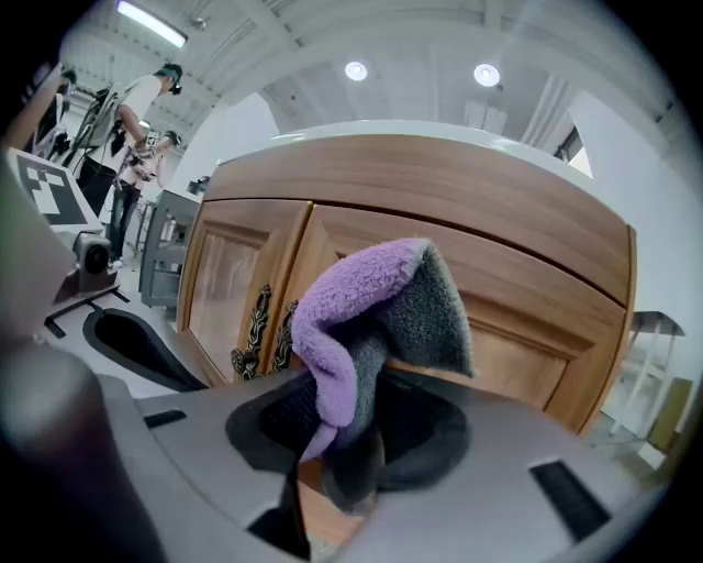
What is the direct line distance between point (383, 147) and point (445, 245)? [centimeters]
Roughly 9.1 cm.
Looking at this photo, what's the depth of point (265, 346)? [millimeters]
133 mm.
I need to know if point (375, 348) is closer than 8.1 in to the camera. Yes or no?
Yes.
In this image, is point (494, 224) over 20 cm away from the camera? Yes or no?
No.
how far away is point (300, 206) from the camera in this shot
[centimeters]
13.0 cm, roughly.
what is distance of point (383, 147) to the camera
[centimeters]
10.7 cm.
